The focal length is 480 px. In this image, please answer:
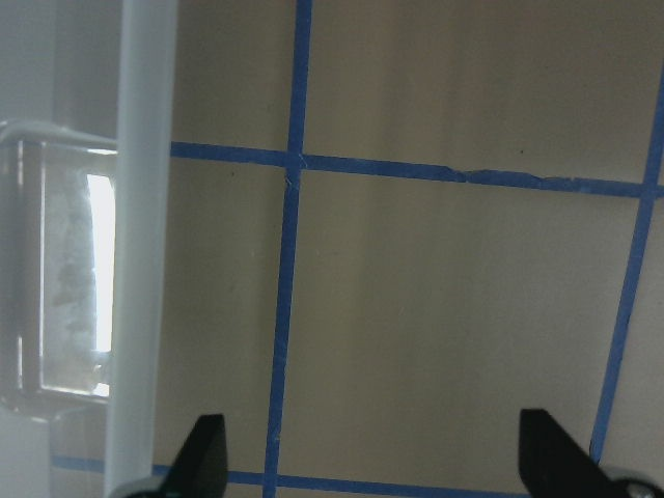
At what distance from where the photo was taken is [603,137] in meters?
0.315

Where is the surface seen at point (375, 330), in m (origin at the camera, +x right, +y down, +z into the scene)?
(0.029, 0.058, 0.343)

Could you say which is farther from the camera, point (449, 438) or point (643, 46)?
point (449, 438)

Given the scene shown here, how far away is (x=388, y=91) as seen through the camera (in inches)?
12.29

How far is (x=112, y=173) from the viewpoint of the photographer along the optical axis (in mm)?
324

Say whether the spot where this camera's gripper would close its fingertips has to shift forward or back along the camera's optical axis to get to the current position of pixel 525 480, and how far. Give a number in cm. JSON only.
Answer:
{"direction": "back", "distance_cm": 1.8}

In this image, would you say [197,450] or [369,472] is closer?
[197,450]

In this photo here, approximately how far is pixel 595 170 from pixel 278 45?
0.223 metres

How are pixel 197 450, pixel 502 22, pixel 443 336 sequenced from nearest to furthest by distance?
pixel 197 450, pixel 502 22, pixel 443 336

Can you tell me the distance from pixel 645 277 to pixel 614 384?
81 mm

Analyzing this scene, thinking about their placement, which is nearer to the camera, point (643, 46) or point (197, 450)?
point (197, 450)

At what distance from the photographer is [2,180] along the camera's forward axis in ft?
1.069

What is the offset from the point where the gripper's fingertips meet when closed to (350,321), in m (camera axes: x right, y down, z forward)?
(0.000, -0.007, 0.182)

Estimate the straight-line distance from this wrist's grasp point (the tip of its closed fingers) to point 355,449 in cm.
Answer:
22.1

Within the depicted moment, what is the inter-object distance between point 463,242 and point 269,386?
17.3 cm

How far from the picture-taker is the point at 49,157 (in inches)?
12.71

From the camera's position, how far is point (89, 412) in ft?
1.175

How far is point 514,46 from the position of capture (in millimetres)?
306

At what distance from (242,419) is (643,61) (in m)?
0.366

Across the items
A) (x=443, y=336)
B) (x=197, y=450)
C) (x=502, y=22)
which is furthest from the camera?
(x=443, y=336)

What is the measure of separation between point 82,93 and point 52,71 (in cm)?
2.4

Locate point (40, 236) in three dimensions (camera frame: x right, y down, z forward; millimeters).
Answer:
(-203, -9, 333)

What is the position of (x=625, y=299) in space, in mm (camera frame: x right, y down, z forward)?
(203, 35, 336)

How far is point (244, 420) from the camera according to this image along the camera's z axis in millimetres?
358

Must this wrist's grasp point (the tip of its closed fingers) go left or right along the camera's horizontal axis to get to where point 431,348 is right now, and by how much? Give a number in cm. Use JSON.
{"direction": "right", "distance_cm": 5.7}

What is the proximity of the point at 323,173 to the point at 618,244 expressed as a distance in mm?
207

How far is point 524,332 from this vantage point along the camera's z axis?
1.120 feet
